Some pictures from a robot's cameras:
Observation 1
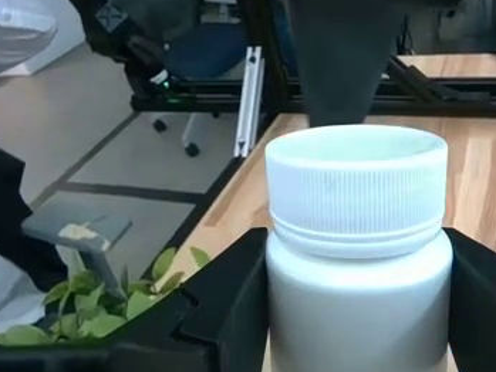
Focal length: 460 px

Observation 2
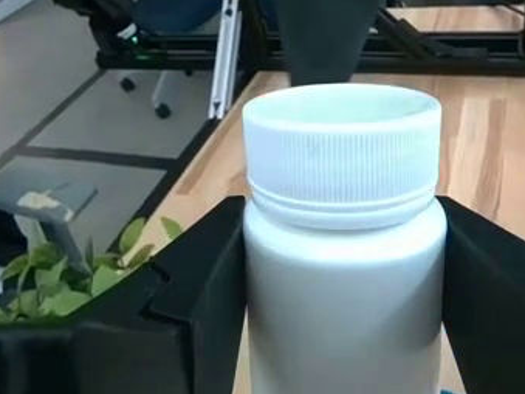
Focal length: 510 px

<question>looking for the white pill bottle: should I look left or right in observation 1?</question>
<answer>right</answer>
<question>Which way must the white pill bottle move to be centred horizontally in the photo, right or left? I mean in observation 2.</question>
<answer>left</answer>
